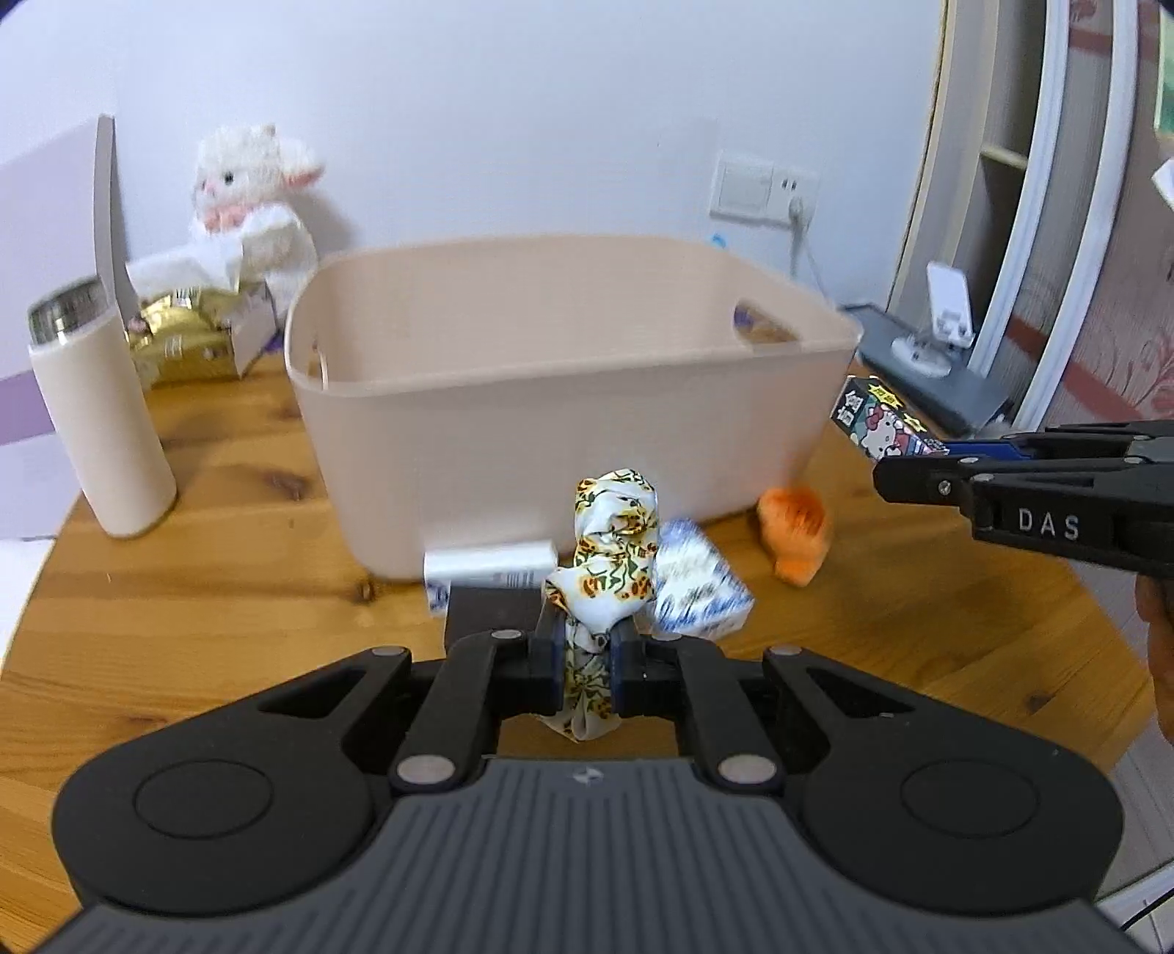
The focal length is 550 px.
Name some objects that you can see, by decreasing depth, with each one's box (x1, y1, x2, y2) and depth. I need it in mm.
1. white wall socket: [710, 153, 819, 227]; 655 mm
2. white plush sheep: [191, 125, 322, 325]; 398 mm
3. tissue pack: [128, 283, 277, 387]; 375 mm
4. orange scrunchie: [757, 487, 831, 586]; 286 mm
5. tissue pack: [654, 519, 754, 640]; 244 mm
6. tissue pack: [831, 376, 948, 459]; 204 mm
7. beige plastic bin: [285, 236, 860, 578]; 186 mm

